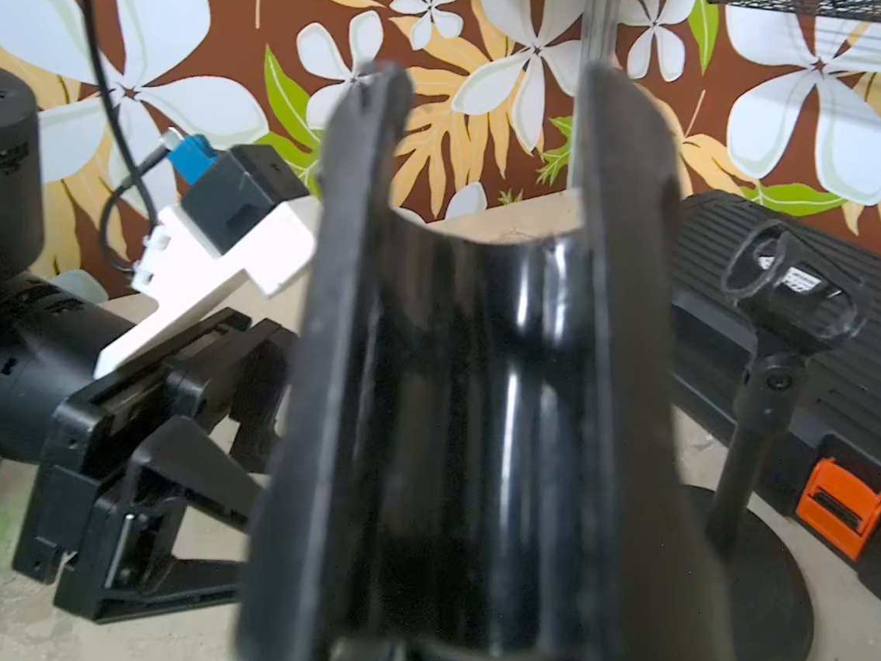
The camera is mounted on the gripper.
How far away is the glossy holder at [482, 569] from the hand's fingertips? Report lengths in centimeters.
4.1

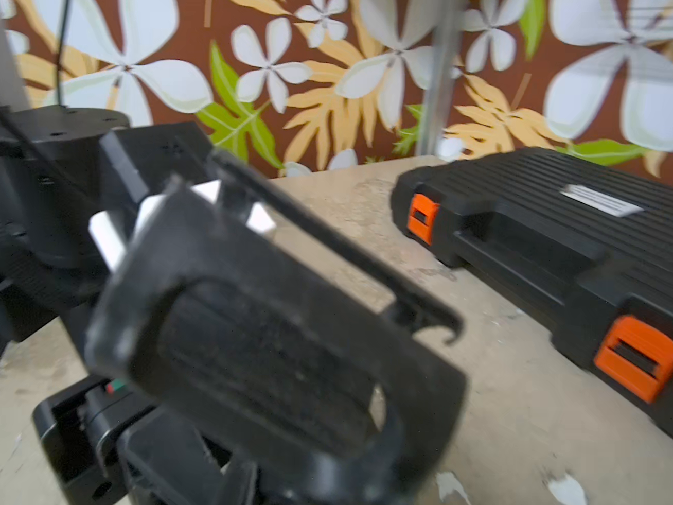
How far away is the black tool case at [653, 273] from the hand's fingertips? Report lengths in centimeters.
32.2

